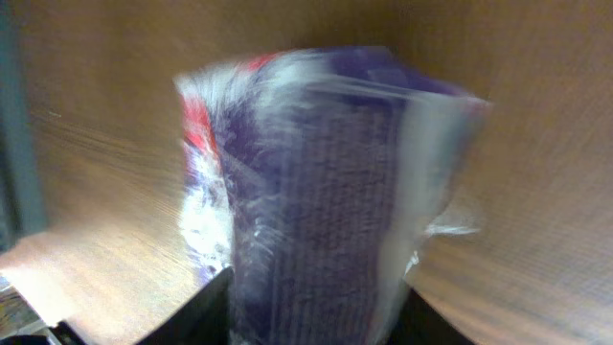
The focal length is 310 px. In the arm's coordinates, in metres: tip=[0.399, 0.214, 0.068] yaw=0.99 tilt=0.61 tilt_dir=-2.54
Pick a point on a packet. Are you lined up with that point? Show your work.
Packet: pixel (316, 172)
Where the gripper would land if it went straight down: (303, 285)
Offset right in the picture ≈ 0.005 m
Offset up in the picture ≈ 0.036 m
Picture right, in the arm's axes = (cos(yaw), sin(yaw)) = (cos(0.99), sin(0.99)) = (0.549, 0.836)
Picture up, in the arm's axes = (-sin(yaw), cos(yaw)) = (-0.836, 0.549)
Move = offset right · picture right + offset up · picture up = 0.005 · (0.549, 0.836) + 0.036 · (-0.836, 0.549) = (-0.027, 0.024) m
Target = tip + move = (0.399, 0.214) + (-0.027, 0.024) = (0.372, 0.238) m
Distance to move = √((-0.027)² + 0.024²) = 0.036 m
Lined up (within 0.02 m)? 0.036 ≥ 0.02, so no
